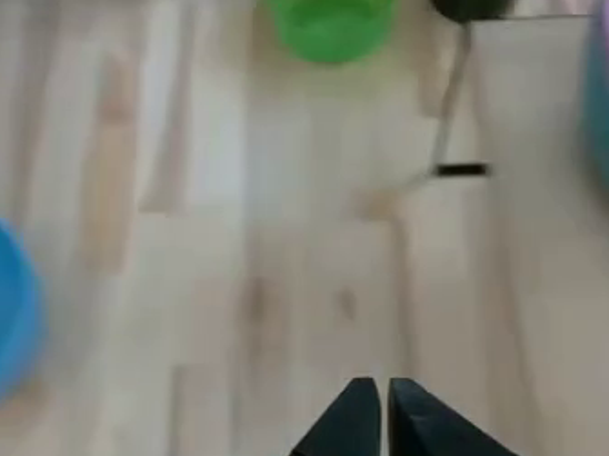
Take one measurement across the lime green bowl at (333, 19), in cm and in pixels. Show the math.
Physical span: about 9.9 cm
Opposite edges: (275, 24), (389, 24)
Span in pixels = 389 - 275 = 114 px
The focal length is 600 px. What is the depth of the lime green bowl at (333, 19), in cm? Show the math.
Distance from the camera = focal length * physical span / span in pixels = 600 * 9.9 / 114 = 52.1 cm
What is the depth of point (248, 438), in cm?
40.1
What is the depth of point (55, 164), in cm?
49.6
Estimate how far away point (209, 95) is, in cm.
51.9
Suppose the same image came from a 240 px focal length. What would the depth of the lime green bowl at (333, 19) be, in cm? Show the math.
Distance from the camera = focal length * physical span / span in pixels = 240 * 9.9 / 114 = 20.8 cm
